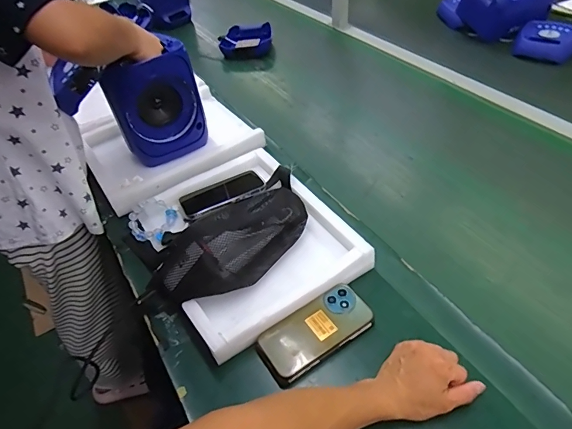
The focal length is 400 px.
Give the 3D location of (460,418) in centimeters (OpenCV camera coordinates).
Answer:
(21.6, 25.2, 50.2)

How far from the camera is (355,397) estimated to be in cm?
43.3

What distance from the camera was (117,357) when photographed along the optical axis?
1189mm

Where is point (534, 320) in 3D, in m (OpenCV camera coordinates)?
(0.357, 0.152, 0.581)

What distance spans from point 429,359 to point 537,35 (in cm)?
108.5

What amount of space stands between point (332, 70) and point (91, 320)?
1068mm

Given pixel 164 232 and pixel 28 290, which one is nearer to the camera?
pixel 164 232

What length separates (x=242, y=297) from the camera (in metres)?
0.606

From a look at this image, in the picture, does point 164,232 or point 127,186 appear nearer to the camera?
point 164,232

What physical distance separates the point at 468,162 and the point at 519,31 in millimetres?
512

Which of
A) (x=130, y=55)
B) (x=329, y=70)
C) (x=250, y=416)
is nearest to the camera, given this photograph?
(x=250, y=416)

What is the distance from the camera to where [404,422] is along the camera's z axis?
0.495m

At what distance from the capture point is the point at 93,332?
107.0 centimetres

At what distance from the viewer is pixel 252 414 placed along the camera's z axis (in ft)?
1.163

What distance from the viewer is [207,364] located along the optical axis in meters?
0.570

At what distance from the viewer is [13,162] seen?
0.690m

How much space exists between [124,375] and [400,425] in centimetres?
99.1

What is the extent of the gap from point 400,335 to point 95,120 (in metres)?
0.817

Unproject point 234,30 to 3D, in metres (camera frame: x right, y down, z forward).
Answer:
(-0.171, -0.615, 1.353)

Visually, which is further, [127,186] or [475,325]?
[127,186]

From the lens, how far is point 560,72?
3.841ft

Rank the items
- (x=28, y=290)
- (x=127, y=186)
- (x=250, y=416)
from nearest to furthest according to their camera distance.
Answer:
(x=250, y=416), (x=127, y=186), (x=28, y=290)

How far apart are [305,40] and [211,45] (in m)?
0.370
